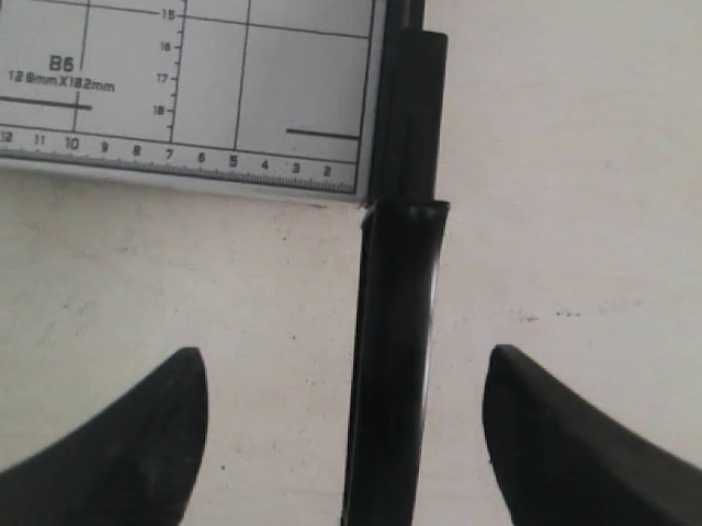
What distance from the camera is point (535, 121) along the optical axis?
216 millimetres

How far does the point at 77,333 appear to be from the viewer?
20.7cm

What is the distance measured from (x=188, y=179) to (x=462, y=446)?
144 mm

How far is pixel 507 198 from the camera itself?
215 millimetres

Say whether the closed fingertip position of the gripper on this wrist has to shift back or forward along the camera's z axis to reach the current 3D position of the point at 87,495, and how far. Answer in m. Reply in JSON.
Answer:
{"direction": "back", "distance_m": 0.054}

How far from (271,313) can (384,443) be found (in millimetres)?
101

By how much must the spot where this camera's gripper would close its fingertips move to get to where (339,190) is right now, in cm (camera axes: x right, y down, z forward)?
(-0.3, -4.8, 5.4)

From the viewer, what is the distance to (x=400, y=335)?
118mm

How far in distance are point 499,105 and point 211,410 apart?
0.537ft

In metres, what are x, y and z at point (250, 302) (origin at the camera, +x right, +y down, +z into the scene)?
(-0.038, 0.025, 0.210)

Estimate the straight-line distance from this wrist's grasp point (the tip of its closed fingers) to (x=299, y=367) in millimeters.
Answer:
94

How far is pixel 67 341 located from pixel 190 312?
0.05m

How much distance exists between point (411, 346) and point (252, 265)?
106 millimetres

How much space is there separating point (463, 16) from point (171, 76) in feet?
0.38

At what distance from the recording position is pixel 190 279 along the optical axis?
20.9cm

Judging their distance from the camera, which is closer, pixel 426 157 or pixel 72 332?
pixel 426 157

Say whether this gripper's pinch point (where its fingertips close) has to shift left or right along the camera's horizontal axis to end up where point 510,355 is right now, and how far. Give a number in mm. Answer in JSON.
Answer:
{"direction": "right", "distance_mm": 33}

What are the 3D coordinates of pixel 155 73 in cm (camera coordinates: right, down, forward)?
(-6.1, -5.3, 17.2)

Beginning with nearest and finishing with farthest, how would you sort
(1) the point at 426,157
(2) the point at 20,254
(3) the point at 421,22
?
(1) the point at 426,157, (3) the point at 421,22, (2) the point at 20,254

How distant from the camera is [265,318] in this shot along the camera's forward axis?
8.27 inches

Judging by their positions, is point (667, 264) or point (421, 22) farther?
point (667, 264)

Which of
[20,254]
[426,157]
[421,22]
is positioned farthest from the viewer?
[20,254]

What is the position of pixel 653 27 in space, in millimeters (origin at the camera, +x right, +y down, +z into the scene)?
(121, -85, 218)

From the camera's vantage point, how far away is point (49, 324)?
20.6 centimetres

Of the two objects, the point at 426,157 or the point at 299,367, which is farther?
the point at 299,367

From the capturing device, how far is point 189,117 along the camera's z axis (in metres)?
0.17

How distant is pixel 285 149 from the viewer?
17.3cm
